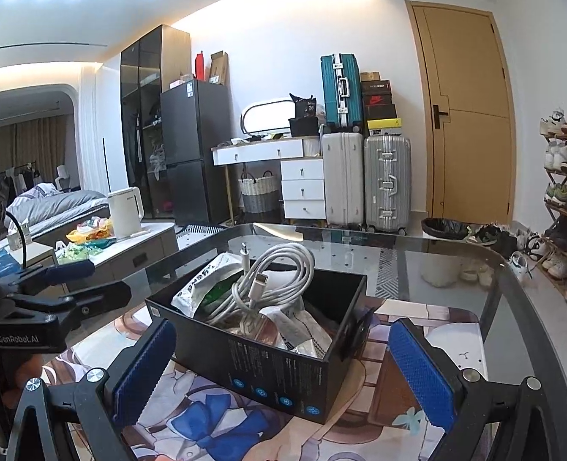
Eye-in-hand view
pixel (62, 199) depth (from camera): 1.6 metres
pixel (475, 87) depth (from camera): 1.6 metres
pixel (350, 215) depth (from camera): 1.9 metres
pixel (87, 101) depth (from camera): 2.6 metres
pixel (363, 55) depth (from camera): 1.9 metres
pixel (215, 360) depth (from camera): 0.2 metres
